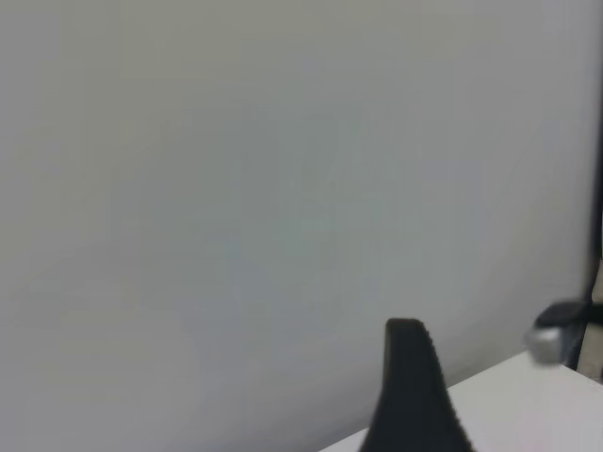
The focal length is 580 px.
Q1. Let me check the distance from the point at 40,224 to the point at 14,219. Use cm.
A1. Around 2.2 cm.

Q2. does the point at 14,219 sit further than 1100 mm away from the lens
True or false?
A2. False.

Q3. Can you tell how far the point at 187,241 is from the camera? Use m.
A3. Around 0.623 m.

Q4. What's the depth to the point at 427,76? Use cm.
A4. Around 72.9 cm.

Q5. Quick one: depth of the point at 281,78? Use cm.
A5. Around 61.2 cm.

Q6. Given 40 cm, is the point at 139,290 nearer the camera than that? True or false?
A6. False.

